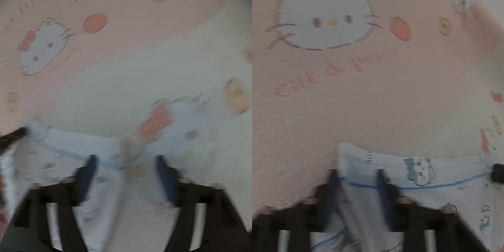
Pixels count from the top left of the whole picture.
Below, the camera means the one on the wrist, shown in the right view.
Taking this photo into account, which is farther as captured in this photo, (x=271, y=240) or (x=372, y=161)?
(x=372, y=161)

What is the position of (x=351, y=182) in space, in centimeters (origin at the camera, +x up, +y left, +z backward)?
(-5.1, 2.3, -12.3)

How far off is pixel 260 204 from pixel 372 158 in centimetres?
12.2

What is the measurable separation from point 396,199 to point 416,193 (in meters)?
0.074

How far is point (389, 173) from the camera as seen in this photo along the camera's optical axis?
14.2 centimetres

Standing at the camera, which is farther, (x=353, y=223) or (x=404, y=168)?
(x=404, y=168)

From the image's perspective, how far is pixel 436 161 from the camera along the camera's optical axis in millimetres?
169

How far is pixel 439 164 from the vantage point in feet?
0.556

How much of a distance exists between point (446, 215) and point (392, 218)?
1.26 inches

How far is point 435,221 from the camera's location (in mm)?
64

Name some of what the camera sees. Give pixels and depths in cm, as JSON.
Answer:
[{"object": "white garment", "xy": [417, 168], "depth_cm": 15.6}]

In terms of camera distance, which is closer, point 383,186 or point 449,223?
point 449,223

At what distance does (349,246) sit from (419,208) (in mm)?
81

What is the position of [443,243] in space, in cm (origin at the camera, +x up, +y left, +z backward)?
(-5.7, -3.6, -4.8)

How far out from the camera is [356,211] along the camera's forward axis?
0.111 metres

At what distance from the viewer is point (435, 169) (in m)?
0.164

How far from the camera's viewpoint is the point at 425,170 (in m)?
0.158

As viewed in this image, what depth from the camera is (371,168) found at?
137mm
